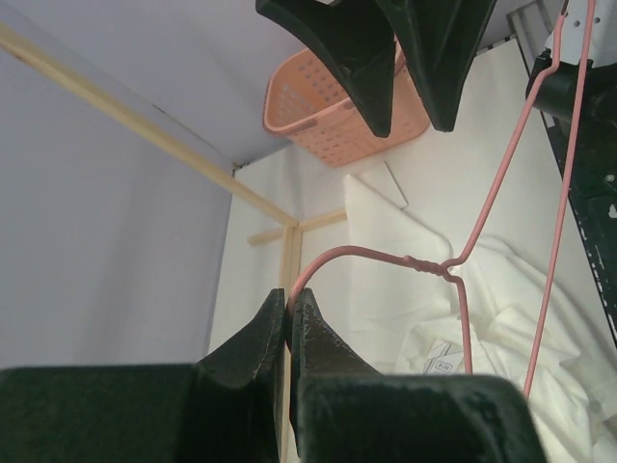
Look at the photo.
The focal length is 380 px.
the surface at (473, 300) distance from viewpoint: 50.2 cm.
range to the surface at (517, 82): 61.2 cm.
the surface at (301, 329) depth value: 10.0 cm.
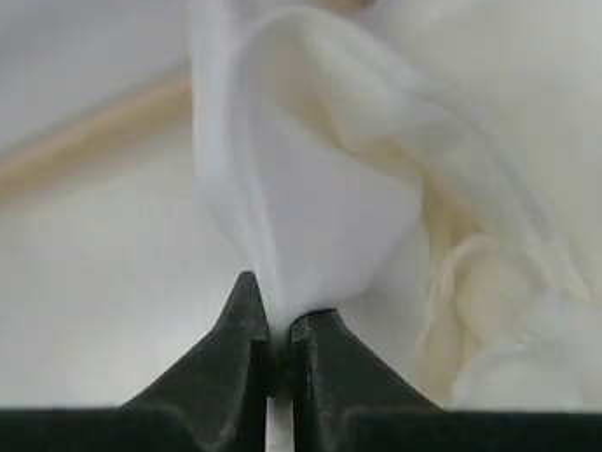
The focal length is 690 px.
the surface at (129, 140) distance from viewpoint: 43.8 cm.
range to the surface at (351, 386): 8.6 cm.
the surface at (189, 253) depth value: 43.5 cm.
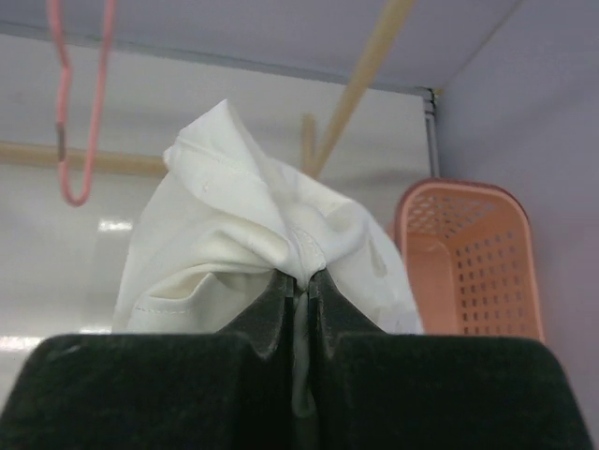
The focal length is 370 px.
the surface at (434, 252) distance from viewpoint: 65.8 cm.
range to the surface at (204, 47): 68.5 cm.
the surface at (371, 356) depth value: 3.3 cm.
